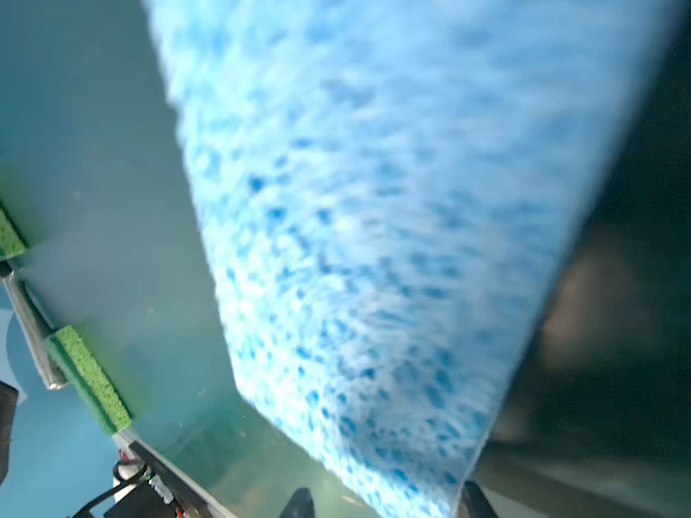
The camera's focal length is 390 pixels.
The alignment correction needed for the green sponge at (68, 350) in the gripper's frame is 12.5 inches left and 5.4 inches down.
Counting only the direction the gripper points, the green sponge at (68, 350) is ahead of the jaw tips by 10.3 inches.
